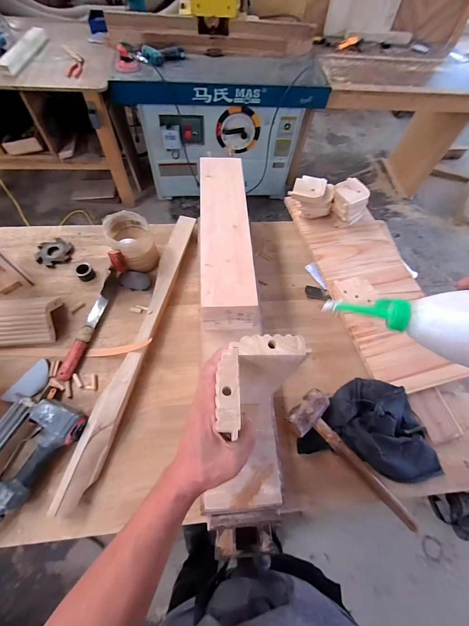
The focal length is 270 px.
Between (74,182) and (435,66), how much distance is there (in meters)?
2.203

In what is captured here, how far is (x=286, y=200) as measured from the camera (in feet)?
3.063

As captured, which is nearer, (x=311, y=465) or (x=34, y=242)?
(x=311, y=465)

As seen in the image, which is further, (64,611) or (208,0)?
(208,0)

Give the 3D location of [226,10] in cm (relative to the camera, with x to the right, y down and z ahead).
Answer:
(-3.8, -143.4, 128.6)

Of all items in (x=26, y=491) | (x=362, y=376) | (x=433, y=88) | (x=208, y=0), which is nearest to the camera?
(x=26, y=491)

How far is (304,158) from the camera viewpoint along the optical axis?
2186 mm

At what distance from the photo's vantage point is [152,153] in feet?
5.218

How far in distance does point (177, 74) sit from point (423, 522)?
2.335 m

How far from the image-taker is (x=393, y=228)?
195.2 centimetres

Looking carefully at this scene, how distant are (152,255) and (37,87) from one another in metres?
1.186

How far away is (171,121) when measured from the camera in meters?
1.455

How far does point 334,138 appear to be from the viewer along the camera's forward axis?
2.257m

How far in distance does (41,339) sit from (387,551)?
1523 mm

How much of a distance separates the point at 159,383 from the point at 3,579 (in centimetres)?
109.1

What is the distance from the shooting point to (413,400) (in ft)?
2.211

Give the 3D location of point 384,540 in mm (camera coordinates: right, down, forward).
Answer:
(628, 954, 1140)

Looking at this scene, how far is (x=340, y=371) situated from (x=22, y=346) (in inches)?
31.93

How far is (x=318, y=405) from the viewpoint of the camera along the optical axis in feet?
2.020

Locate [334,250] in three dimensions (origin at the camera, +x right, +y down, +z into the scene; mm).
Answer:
(312, -196, 847)

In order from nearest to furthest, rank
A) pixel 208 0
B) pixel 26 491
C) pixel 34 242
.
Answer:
pixel 26 491 → pixel 34 242 → pixel 208 0

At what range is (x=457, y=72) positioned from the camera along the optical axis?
138.5 centimetres

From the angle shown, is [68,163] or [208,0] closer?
[208,0]
